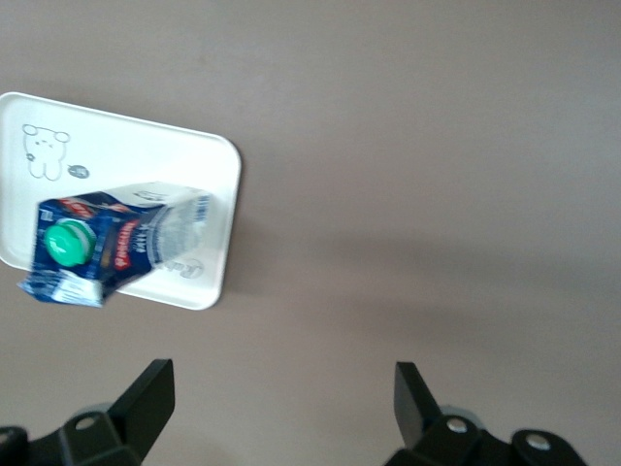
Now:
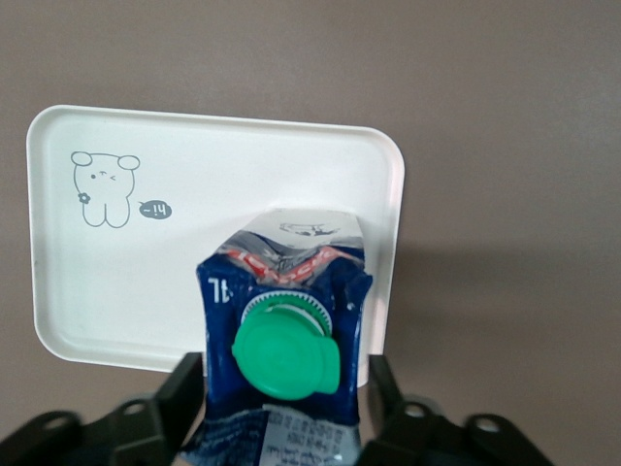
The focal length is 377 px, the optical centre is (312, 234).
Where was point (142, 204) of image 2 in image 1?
[69, 166]
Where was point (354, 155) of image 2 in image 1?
[208, 152]
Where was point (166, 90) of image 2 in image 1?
[89, 91]
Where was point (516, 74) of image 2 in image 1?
[320, 111]
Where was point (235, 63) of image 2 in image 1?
[136, 79]
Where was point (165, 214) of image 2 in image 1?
[85, 175]
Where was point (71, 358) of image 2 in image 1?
[15, 265]
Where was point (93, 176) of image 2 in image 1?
[37, 143]
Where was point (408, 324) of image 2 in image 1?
[240, 271]
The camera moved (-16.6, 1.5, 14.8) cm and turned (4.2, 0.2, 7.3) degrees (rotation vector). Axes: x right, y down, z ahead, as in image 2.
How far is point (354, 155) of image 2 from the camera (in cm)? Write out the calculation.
In image 1: (208, 152)
Lens distortion: small
Without the rotation = (208, 152) rotated by (-4.2, -0.2, -7.3) degrees = (200, 194)
Parallax in x = 200 - 354 = -154 px
Pixels from centre = 200 - 312 = -112 px
Depth = (focal length · move right - pixels from centre · move ahead) / parallax = (377 · (-16.6) - (-112) · 14.8) / (-154) = (-6258.2 - (-1657.6)) / (-154) = -4600.6 / (-154) = 29.9 cm
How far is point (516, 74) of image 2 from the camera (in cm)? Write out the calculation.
In image 1: (320, 111)
Lens distortion: small
Without the rotation = (320, 111) rotated by (-4.2, -0.2, -7.3) degrees = (305, 141)
Parallax in x = 305 - 516 = -211 px
Pixels from centre = 305 - 312 = -7 px
Depth = (focal length · move right - pixels from centre · move ahead) / parallax = (377 · (-16.6) - (-7) · 14.8) / (-211) = (-6258.2 - (-103.6)) / (-211) = -6154.6 / (-211) = 29.2 cm
